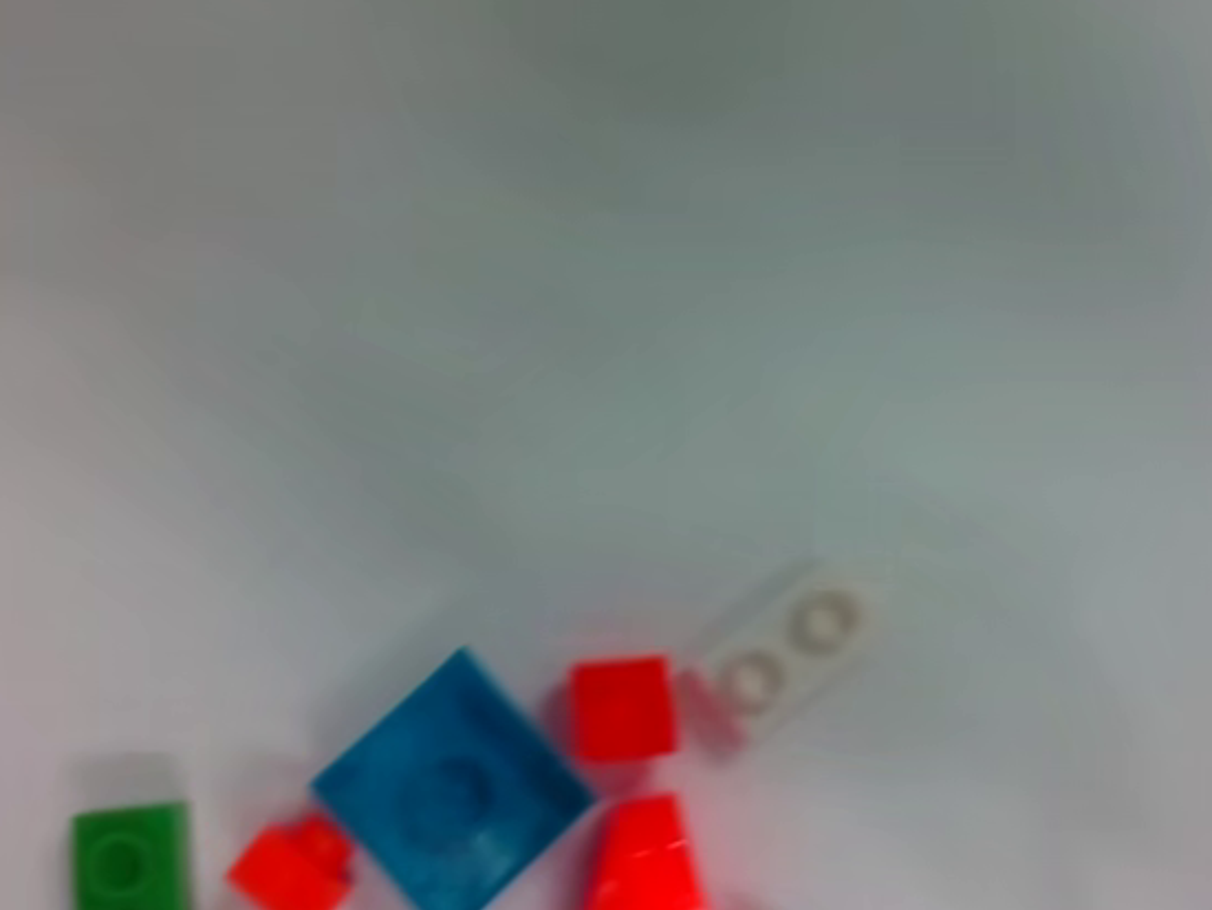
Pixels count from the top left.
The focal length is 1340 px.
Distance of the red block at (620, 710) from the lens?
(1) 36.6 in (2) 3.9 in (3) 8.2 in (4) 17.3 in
3
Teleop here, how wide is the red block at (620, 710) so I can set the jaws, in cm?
1.7 cm
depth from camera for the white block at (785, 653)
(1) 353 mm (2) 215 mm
2
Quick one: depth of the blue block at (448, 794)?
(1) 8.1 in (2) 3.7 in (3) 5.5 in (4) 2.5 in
1
